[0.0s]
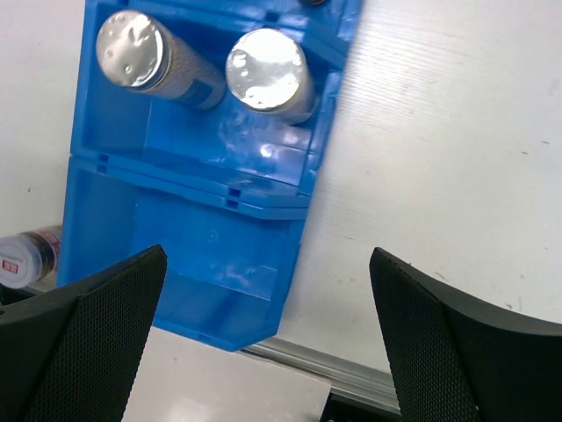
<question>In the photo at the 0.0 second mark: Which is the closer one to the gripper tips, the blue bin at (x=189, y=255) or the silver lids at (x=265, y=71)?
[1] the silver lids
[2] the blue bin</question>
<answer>[1] the silver lids</answer>
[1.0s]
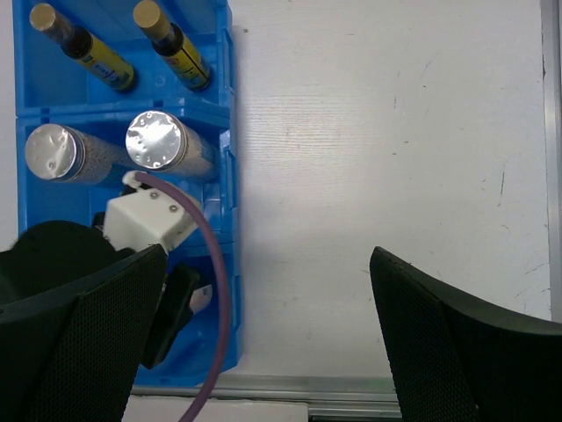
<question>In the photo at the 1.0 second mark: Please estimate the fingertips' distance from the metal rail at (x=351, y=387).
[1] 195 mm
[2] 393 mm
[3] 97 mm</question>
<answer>[2] 393 mm</answer>
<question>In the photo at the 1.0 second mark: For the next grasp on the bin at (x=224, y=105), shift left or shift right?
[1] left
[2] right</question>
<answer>[1] left</answer>
